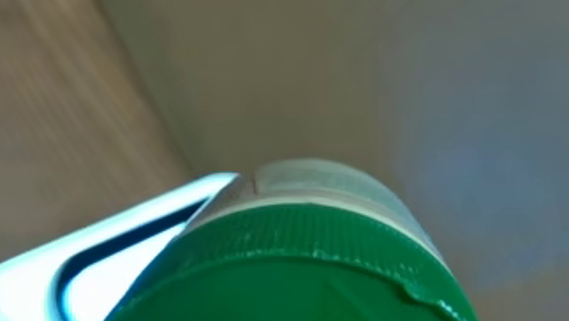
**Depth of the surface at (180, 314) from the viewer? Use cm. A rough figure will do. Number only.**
8

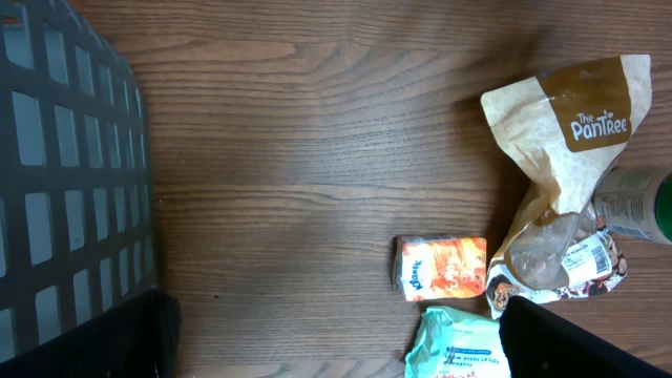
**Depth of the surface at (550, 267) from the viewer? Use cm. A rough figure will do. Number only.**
29

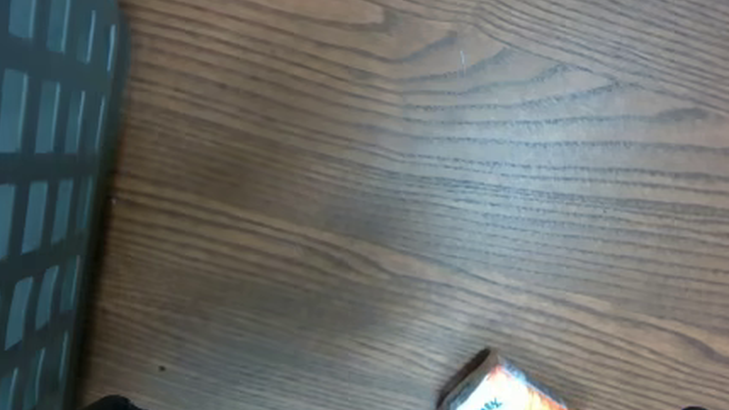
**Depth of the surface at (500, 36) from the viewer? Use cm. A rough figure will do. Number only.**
30

